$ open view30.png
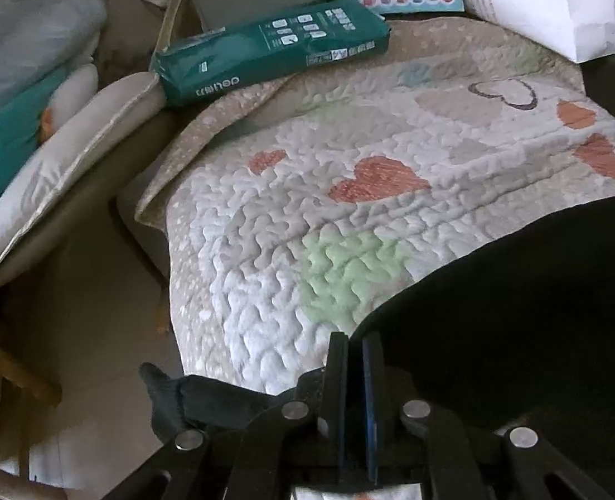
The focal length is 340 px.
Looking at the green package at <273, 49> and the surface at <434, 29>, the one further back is the surface at <434, 29>.
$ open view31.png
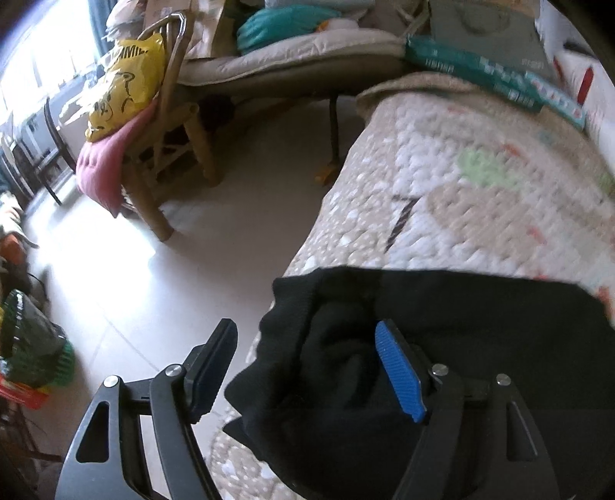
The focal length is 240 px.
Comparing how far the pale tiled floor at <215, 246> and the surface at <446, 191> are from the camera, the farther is the pale tiled floor at <215, 246>.
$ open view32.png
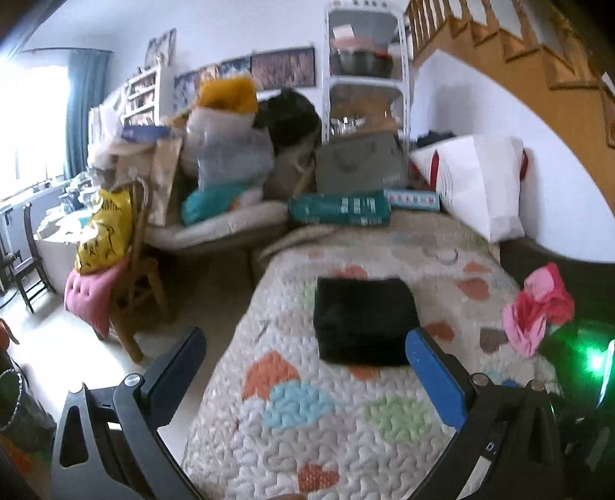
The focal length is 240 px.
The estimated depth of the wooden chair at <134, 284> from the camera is sixty-nine centimetres.
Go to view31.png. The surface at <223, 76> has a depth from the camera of thirty-nine centimetres.
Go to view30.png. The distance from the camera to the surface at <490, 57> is forty-seven centimetres.
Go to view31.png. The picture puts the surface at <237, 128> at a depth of ninety-five centimetres.
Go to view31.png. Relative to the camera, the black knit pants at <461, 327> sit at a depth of eleven centimetres.
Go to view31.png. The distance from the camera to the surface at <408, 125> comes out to twenty-six centimetres.
